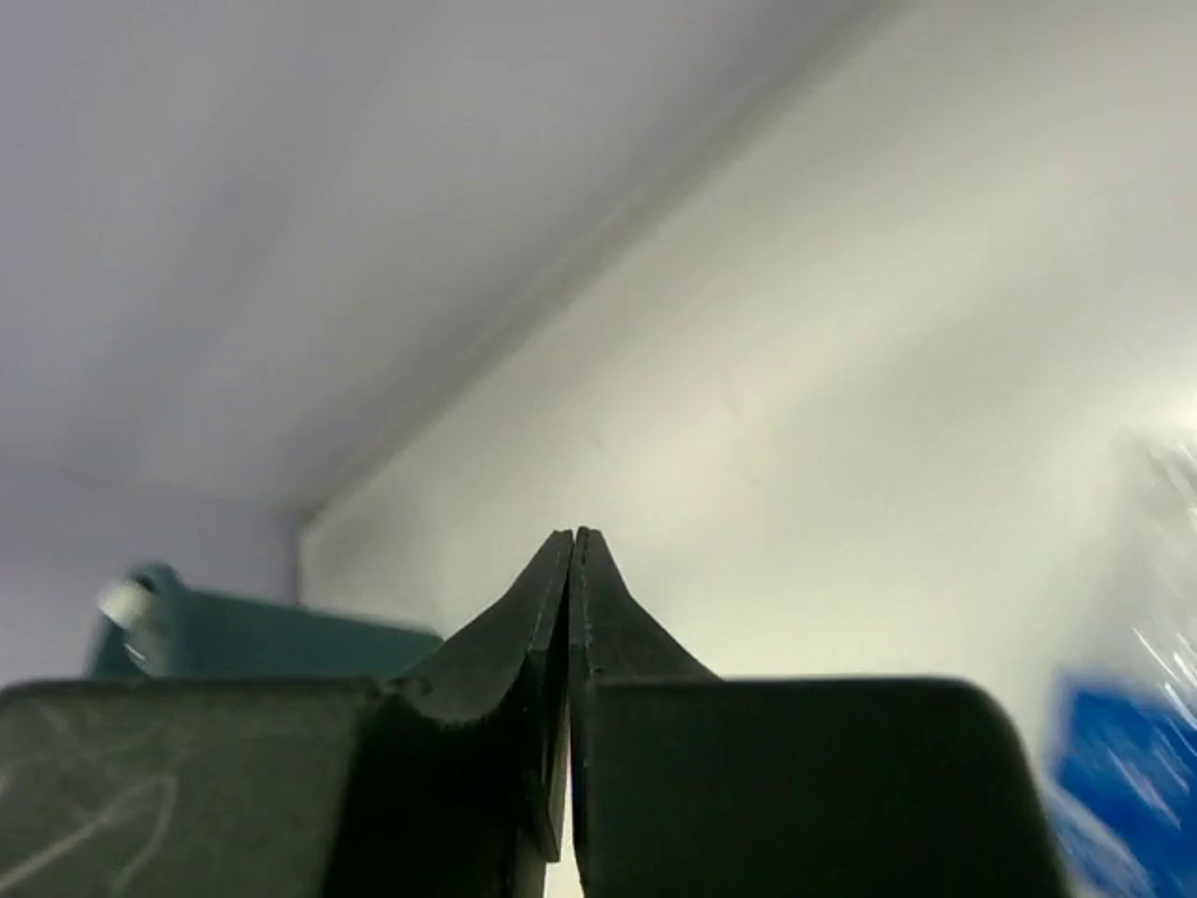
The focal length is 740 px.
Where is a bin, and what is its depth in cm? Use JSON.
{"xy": [225, 627], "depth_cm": 50.7}
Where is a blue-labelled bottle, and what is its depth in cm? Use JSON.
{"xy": [1121, 767], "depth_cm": 25.5}
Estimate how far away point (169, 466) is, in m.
0.844
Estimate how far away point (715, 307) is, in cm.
52.4
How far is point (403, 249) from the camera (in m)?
0.625
